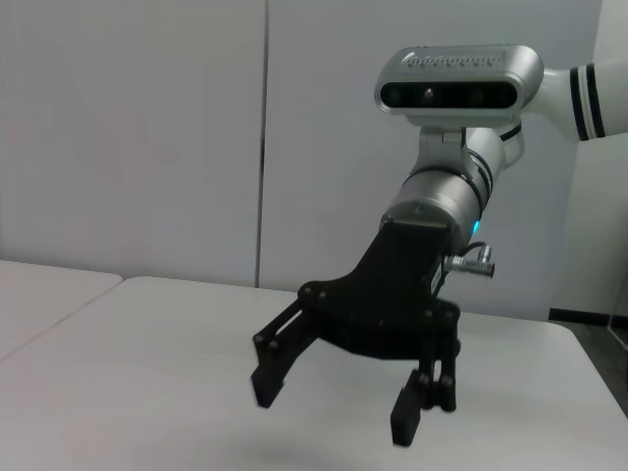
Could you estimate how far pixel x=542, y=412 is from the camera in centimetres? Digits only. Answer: 56.3
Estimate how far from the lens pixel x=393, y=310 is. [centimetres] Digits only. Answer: 35.8
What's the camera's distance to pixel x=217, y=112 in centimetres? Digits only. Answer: 81.1
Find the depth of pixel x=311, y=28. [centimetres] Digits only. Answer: 77.1
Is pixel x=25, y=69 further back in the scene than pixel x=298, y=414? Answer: Yes.
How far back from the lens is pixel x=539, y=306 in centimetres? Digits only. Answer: 80.3
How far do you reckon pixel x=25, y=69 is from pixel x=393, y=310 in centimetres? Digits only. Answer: 69.6
